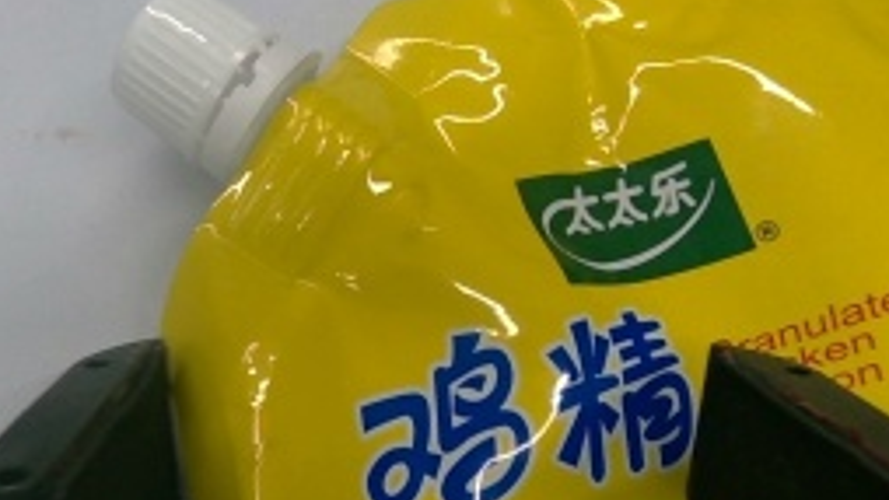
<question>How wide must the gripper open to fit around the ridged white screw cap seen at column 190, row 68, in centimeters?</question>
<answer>It's about 2 cm across.</answer>
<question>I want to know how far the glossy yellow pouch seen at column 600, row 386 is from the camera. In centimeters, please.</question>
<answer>I'd estimate 10 cm.</answer>
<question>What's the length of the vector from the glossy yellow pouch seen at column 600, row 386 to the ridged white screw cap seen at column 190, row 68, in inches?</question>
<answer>Approximately 3 in.</answer>
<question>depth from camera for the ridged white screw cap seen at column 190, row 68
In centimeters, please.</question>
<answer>Approximately 10 cm.</answer>
